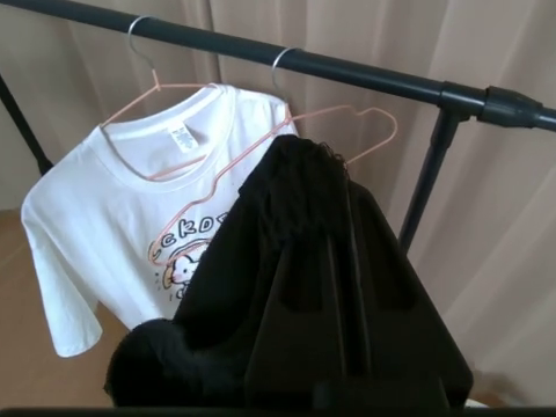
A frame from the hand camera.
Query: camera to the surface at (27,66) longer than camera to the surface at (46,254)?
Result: Yes.
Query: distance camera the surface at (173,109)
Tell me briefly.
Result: That's 539 millimetres.
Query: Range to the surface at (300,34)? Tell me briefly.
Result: Roughly 628 millimetres.
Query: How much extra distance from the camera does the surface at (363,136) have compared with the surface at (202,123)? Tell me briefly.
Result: I'd say 150 millimetres.
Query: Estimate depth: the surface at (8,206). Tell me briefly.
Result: Maybe 1812 millimetres.
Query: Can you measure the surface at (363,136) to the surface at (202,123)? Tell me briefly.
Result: Straight line: 319 millimetres.
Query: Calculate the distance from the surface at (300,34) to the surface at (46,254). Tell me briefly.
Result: It comes to 499 millimetres.
